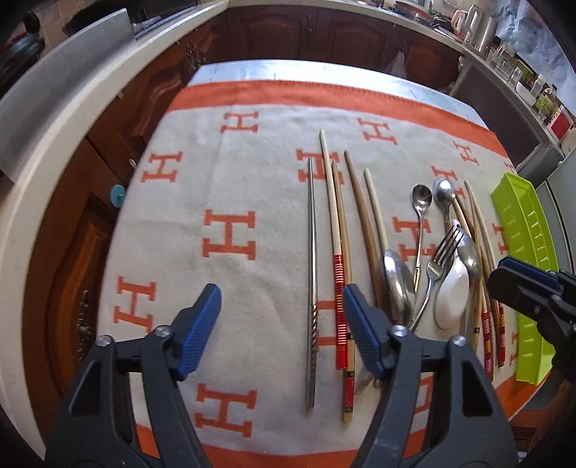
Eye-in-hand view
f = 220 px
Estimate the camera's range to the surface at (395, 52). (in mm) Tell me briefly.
Approximately 654 millimetres.
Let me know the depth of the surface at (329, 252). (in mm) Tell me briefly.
172 millimetres or so.
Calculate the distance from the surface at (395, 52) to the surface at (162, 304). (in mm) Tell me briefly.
Around 1144 millimetres.
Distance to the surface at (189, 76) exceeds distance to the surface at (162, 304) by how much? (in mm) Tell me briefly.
299 millimetres farther.
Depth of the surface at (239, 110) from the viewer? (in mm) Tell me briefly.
I'd say 264 millimetres.
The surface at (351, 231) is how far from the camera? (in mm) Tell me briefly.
That's 180 millimetres.
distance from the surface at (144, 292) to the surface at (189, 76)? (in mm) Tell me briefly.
Estimated: 554 millimetres.
